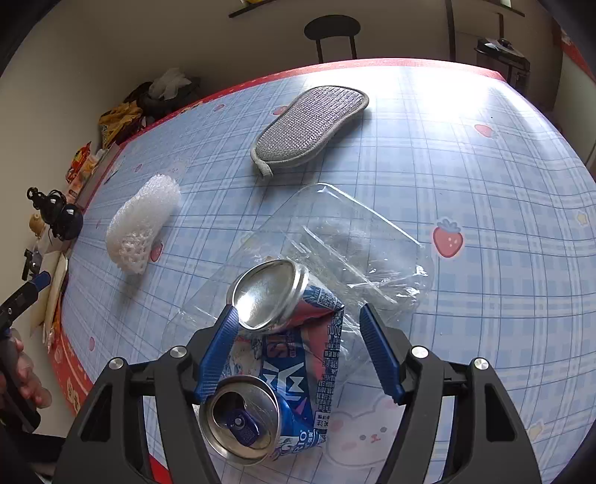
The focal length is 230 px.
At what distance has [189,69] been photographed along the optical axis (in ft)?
2.95

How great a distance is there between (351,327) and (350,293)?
23 millimetres

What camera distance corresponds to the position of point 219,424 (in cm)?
9.3

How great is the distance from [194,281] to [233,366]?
100mm

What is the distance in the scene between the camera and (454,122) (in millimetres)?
181

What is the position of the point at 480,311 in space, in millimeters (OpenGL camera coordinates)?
(120, -42, -111)

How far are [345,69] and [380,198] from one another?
0.977ft

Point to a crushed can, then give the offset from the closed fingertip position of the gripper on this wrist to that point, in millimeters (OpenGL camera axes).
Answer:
(283, 357), offset (-9, -25, 11)

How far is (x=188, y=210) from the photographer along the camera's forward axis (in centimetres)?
25.0

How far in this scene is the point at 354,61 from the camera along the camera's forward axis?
310mm

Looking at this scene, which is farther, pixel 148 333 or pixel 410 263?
pixel 148 333

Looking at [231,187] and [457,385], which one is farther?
[231,187]

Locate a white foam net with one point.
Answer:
(142,227)

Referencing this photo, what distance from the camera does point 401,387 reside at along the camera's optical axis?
61 millimetres

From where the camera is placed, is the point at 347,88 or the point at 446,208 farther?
the point at 347,88

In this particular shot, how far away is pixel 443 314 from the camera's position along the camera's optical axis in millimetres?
121

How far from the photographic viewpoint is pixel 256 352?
0.415 feet

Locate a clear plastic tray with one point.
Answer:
(335, 238)

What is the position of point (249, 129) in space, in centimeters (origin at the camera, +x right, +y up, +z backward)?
(-6.7, 16.6, -28.7)

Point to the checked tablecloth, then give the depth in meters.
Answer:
[484,168], 0.148 meters

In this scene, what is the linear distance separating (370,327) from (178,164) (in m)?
0.36
